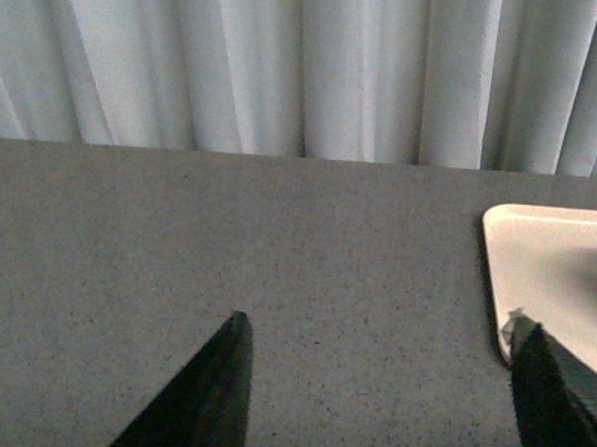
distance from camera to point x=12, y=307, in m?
around 0.470 meters
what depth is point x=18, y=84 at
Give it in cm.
around 70.4 centimeters
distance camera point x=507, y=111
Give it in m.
around 0.645 meters
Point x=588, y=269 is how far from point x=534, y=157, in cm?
around 18.1 centimeters
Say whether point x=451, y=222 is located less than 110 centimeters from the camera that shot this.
yes
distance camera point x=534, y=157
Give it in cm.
around 64.0 centimeters
